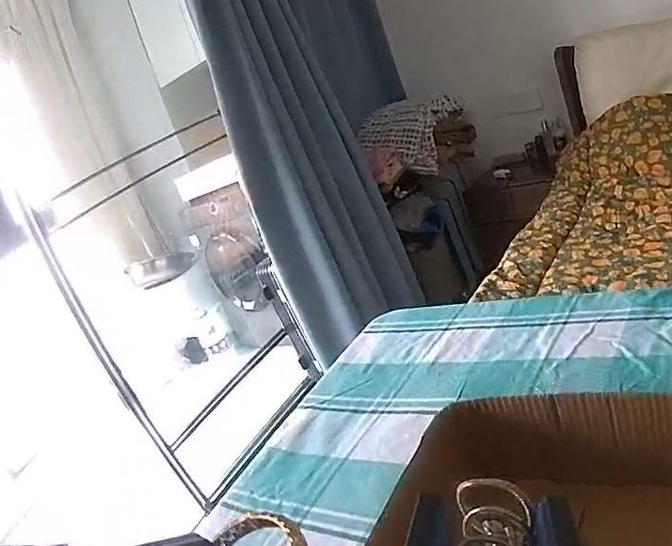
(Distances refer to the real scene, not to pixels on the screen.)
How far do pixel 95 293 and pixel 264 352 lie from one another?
1.315 metres

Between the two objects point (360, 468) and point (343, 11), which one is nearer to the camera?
point (360, 468)

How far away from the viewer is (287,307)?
7.199 ft

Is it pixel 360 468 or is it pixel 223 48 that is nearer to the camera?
pixel 360 468

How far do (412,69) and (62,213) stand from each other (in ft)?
6.370

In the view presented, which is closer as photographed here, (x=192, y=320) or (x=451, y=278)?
(x=451, y=278)

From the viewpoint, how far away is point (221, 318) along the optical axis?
306.5 centimetres

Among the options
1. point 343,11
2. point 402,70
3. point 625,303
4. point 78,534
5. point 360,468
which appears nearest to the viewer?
point 360,468

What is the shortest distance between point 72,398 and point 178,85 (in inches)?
64.78

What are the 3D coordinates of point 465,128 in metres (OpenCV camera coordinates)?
(0.552, -0.656, 2.503)

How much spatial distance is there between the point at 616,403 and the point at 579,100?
213.1cm

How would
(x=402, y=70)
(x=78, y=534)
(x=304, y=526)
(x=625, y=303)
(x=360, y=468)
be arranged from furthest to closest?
(x=402, y=70), (x=78, y=534), (x=625, y=303), (x=360, y=468), (x=304, y=526)

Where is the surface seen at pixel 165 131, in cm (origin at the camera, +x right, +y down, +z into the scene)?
(-94.3, -76.5, 297.2)

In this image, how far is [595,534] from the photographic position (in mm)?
364

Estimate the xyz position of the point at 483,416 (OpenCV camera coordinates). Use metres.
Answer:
(0.115, 0.113, 0.435)

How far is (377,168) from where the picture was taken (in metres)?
2.314

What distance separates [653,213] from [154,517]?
2040 millimetres

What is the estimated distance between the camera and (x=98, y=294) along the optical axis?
9.758 ft

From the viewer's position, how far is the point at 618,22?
1992 mm

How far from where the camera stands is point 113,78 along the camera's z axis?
118.19 inches

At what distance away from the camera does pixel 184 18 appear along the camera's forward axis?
259.0 cm

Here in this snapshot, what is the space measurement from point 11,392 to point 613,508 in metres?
3.052

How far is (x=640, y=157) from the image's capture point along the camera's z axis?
1.743 m
